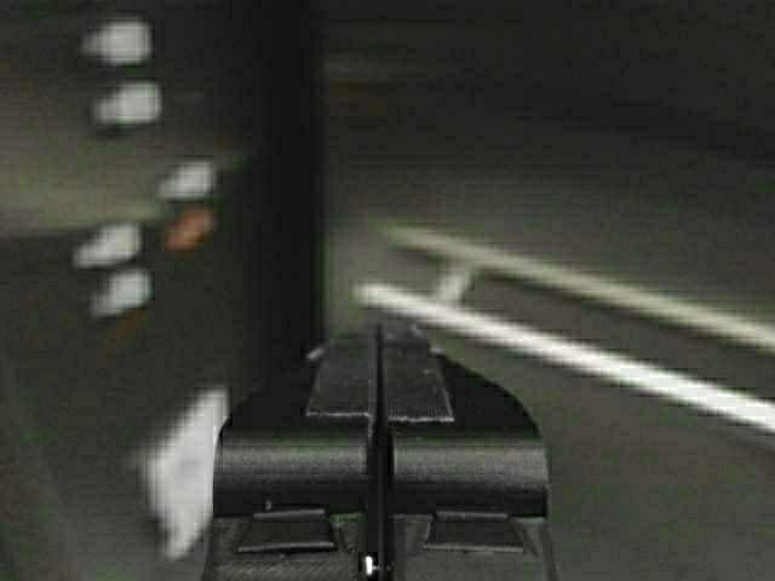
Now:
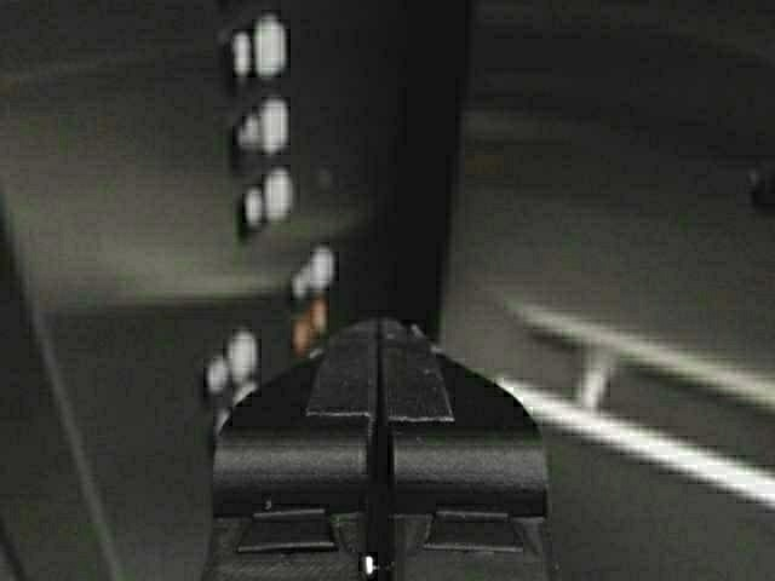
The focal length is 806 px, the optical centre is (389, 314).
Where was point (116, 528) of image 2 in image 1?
[15, 373]
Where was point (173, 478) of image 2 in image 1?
[67, 338]
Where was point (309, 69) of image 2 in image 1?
out of view
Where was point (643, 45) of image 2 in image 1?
out of view
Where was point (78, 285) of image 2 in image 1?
out of view
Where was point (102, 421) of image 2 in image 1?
out of view
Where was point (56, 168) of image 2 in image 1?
out of view
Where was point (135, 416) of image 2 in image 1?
[23, 271]
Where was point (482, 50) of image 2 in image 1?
out of view
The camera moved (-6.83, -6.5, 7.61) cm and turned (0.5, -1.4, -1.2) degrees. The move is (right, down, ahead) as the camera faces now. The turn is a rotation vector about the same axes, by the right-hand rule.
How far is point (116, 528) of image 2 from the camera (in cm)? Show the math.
In image 1: (15, 373)
Lens distortion: small
Without the rotation = (15, 373) rotated by (-0.5, 1.4, 1.2) degrees = (37, 372)
Shift in y = 372 - 528 = -156 px
Pixels from centre = 372 - 314 = 58 px
Depth = (focal length * move down - pixels from centre * move ahead) / shift = (806 * (-6.5) - 58 * 7.61) / (-156) = (-5239 - 441.38) / (-156) = -5680.38 / (-156) = 36.4 cm
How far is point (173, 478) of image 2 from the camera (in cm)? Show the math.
In image 1: (67, 338)
Lens distortion: small
Without the rotation = (67, 338) rotated by (-0.5, 1.4, 1.2) degrees = (89, 338)
Shift in y = 338 - 478 = -140 px
Pixels from centre = 338 - 314 = 24 px
Depth = (focal length * move down - pixels from centre * move ahead) / shift = (806 * (-6.5) - 24 * 7.61) / (-140) = (-5239 - 182.64) / (-140) = -5421.64 / (-140) = 38.7 cm
